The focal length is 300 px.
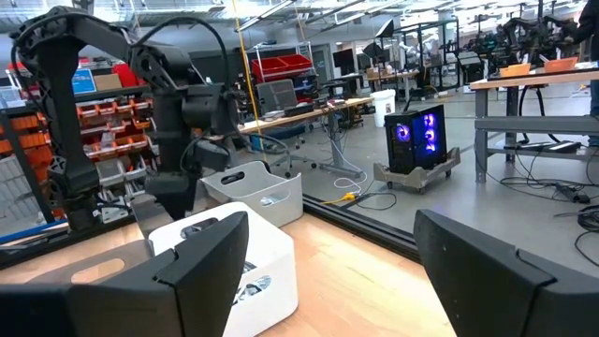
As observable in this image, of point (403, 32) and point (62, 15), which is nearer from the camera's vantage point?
point (62, 15)

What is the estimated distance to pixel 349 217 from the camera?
19.55 inches

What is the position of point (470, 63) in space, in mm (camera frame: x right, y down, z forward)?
(2130, -1331, 3759)

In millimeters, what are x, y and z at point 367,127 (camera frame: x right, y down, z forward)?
(977, -607, 4397)

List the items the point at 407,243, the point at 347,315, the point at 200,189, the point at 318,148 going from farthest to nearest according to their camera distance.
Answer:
the point at 318,148 → the point at 200,189 → the point at 407,243 → the point at 347,315

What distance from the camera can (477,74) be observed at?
3752mm

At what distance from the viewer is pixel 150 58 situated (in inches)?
16.75

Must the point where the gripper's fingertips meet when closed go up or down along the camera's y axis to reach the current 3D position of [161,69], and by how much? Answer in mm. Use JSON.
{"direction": "up", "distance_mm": 160}

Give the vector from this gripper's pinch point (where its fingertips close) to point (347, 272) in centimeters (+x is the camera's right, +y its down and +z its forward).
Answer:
(5.0, 11.3, 27.7)

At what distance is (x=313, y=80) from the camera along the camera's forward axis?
3.202 meters

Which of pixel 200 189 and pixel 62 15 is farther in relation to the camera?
pixel 200 189

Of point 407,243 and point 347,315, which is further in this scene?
point 407,243

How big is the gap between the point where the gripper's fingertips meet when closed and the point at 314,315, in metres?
0.254

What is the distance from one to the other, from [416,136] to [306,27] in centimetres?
281.5

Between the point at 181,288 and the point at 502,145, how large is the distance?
2913 mm

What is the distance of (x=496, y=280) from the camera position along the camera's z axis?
0.067m

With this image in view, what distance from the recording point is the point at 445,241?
0.085m

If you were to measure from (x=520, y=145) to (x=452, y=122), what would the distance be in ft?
5.546

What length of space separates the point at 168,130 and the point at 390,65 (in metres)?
4.345

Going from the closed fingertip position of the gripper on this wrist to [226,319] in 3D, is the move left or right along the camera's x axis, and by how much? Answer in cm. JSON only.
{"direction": "left", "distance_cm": 3.2}

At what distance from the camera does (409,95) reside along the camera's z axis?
4.172 m

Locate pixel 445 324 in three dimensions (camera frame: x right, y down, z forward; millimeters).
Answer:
(138, 147, 286)

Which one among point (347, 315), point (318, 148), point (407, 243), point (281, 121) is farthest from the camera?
point (318, 148)

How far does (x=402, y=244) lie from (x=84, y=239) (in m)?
0.648

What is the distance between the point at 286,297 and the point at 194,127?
0.963ft

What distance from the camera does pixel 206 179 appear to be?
2.081 ft

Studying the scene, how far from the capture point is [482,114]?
77.37 inches
